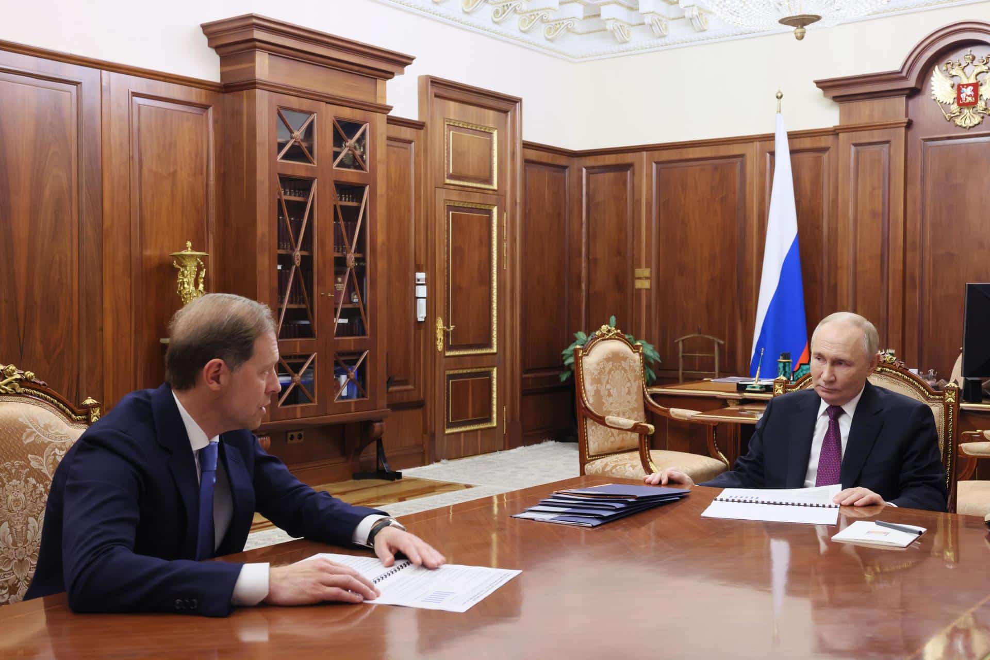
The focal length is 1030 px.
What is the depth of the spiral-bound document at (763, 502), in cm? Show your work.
Edge pixels: (704, 510), (839, 509)
Physical span parallel to the image plane: about 32.1 cm
Apparent span = sqrt((839 - 704)^2 + (510 - 509)^2) = 135 px
Distance from the camera = focal length * physical span / apparent span = 1030 * 32.1 / 135 = 244.9 cm
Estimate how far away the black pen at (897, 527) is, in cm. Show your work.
Edge pixels: (875, 520), (924, 532)
Physical span parallel to the image plane: about 10.6 cm
Apparent span = sqrt((924 - 875)^2 + (532 - 520)^2) = 50 px
Distance from the camera = focal length * physical span / apparent span = 1030 * 10.6 / 50 = 218.4 cm
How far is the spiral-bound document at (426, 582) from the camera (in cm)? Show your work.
Edge pixels: (309, 557), (518, 575)
Physical span parallel to the image plane: about 36.0 cm
Apparent span = sqrt((518 - 309)^2 + (575 - 557)^2) = 210 px
Distance from the camera = focal length * physical span / apparent span = 1030 * 36.0 / 210 = 176.6 cm
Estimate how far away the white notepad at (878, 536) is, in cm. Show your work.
Edge pixels: (831, 540), (926, 529)
Physical span parallel to the image plane: about 19.5 cm
Apparent span = sqrt((926 - 831)^2 + (540 - 529)^2) = 96 px
Distance from the camera = focal length * physical span / apparent span = 1030 * 19.5 / 96 = 209.2 cm
